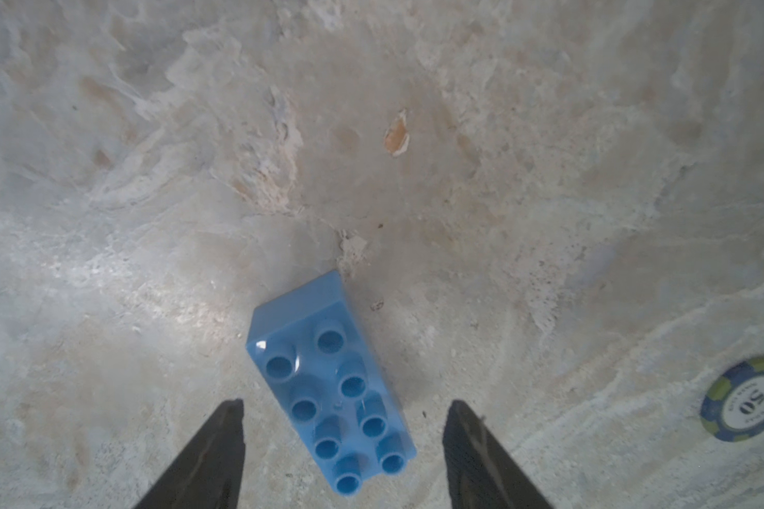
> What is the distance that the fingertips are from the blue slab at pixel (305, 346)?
about 20 mm
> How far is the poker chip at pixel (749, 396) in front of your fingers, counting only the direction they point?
about 42 mm
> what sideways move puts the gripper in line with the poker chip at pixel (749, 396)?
right 178 mm
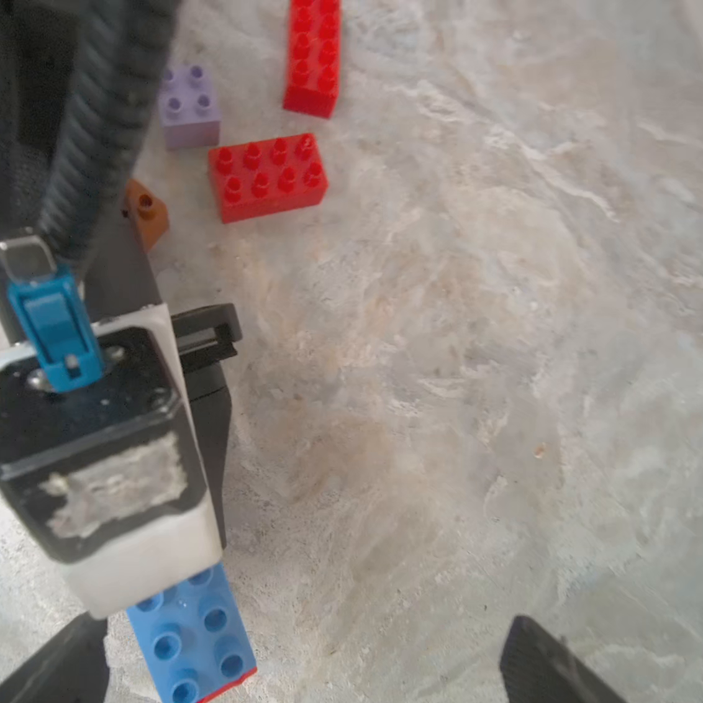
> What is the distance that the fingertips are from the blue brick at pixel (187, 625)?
about 91 mm
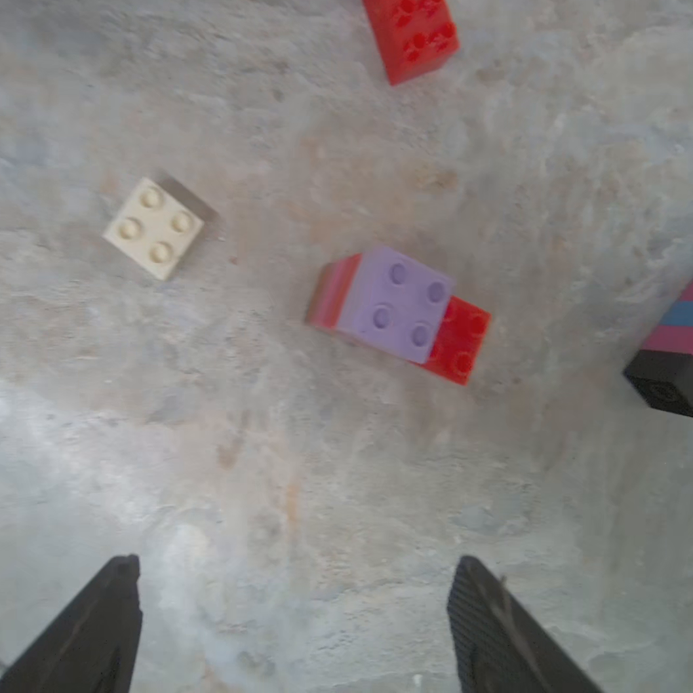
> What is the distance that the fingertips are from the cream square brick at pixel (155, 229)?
about 150 mm
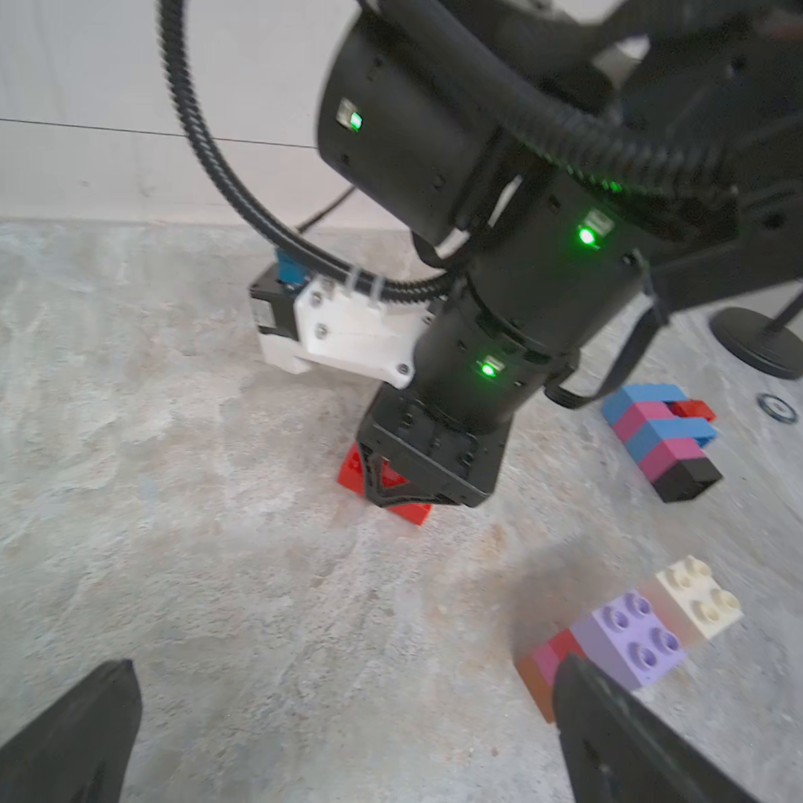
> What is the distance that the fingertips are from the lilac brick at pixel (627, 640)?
about 165 mm
